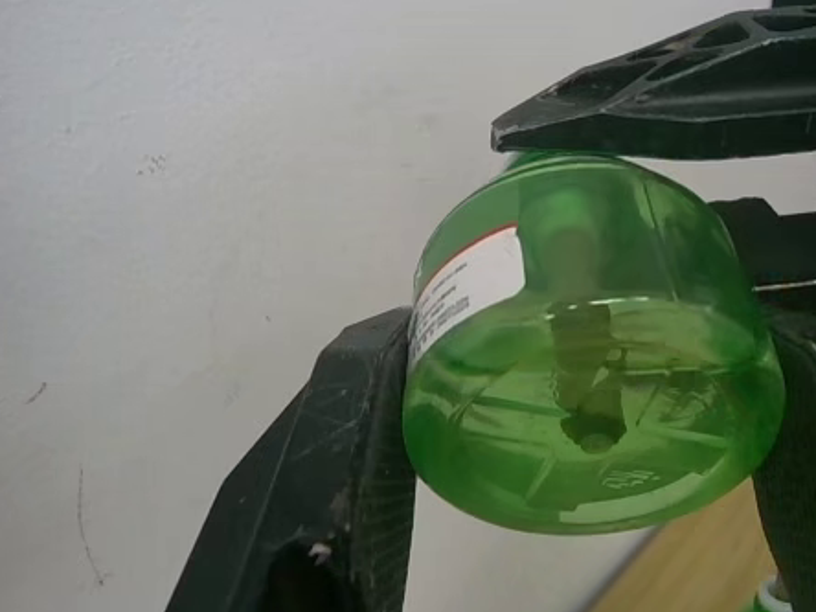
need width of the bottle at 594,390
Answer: around 3.9 cm
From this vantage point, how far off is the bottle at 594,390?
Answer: around 7.4 cm
